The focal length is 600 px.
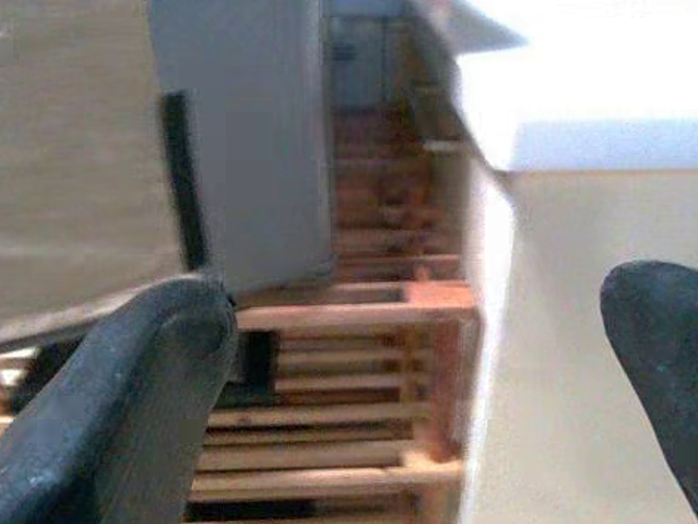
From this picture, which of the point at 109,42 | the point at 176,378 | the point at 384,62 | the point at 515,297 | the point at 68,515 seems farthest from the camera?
the point at 384,62

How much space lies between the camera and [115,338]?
0.075 meters

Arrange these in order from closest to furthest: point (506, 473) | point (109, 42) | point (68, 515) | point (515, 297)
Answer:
point (68, 515) < point (109, 42) < point (515, 297) < point (506, 473)

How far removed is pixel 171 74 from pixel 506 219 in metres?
0.208

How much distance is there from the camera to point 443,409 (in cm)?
50.8

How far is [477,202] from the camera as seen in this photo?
1.386 feet

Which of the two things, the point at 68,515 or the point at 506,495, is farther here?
the point at 506,495

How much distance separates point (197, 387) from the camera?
0.289 ft

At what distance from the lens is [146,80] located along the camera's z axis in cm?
30.5

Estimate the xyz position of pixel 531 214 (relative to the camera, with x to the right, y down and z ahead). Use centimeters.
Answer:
(11.0, -2.8, 35.4)

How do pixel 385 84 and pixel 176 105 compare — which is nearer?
pixel 176 105

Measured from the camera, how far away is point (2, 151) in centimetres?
30.3

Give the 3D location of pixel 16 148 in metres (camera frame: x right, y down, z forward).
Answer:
(-0.167, -0.057, 0.304)

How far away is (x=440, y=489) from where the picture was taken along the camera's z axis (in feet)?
1.859

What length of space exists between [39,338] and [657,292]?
1.162 ft

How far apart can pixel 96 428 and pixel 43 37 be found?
0.281 meters

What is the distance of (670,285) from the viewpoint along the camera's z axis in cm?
8.5

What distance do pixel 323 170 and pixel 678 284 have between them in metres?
0.312

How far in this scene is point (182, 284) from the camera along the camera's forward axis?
0.296 feet

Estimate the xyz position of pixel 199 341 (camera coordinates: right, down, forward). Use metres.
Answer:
(-0.021, 0.011, 0.088)

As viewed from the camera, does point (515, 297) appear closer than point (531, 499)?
Yes

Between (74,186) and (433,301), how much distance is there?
0.830ft

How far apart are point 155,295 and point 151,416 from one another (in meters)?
0.019
